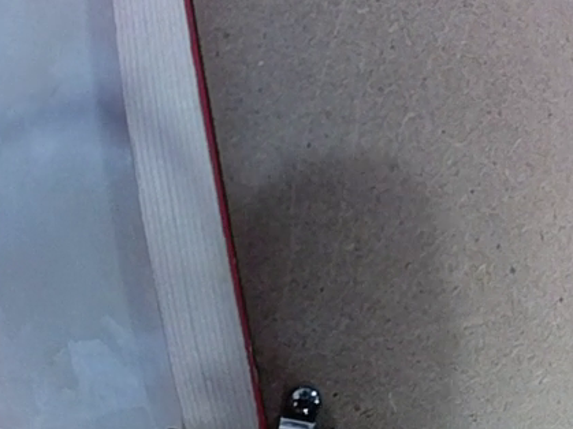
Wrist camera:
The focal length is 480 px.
**Taking depth into account, what's the distance between pixel (181, 41) and the small metal clip at (298, 425)?**
9 cm

**Distance of pixel (460, 71) from the lens?**
10 cm

**Depth to the small metal clip at (298, 425), please.**
10 cm

**Distance of pixel (97, 245) from the lens?**
11 cm

**Estimate, in the real 3D scene, the distance from pixel (97, 245) to pixel (88, 377).**
3 cm

**need distance pixel (402, 410) to pixel (129, 265)**
7 cm

**distance camera pixel (88, 377)**
11 cm

**Give the depth of pixel (181, 41) relative to the camera.**
9 cm

